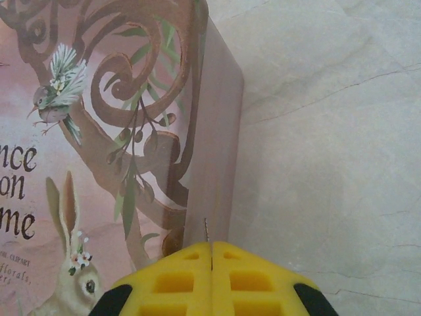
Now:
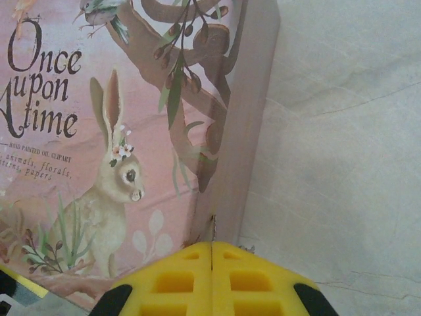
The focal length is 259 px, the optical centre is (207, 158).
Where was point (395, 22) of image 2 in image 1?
[318, 35]
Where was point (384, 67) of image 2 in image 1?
[311, 76]
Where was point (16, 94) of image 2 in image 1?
out of view
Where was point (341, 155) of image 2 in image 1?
[278, 159]
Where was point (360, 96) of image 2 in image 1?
[292, 103]
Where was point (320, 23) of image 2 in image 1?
[254, 37]
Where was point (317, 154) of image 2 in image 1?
[256, 160]
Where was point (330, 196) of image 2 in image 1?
[269, 200]
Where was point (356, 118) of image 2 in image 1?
[290, 124]
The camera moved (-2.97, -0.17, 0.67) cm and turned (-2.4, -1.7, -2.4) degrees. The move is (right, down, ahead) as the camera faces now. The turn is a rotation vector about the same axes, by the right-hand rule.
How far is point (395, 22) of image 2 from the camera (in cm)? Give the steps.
Same point in image 1: (318, 35)
Lens distortion: small
With the camera's turn undone = (318, 35) rotated by (2.4, 1.7, 2.4) degrees = (335, 25)
Parallax in x = 335 - 395 = -60 px
Pixels from centre = 335 - 207 = 128 px
Depth = (focal length * move right - pixels from centre * move ahead) / parallax = (259 * (-2.97) - 128 * 0.67) / (-60) = (-769.23 - 85.76) / (-60) = -854.99 / (-60) = 14.2 cm
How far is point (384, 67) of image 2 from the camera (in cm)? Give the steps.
Same point in image 1: (311, 76)
Lens distortion: small
With the camera's turn undone = (311, 76) rotated by (2.4, 1.7, 2.4) degrees = (325, 67)
Parallax in x = 325 - 384 = -59 px
Pixels from centre = 325 - 207 = 118 px
Depth = (focal length * move right - pixels from centre * move ahead) / parallax = (259 * (-2.97) - 118 * 0.67) / (-59) = (-769.23 - 79.06) / (-59) = -848.29 / (-59) = 14.4 cm
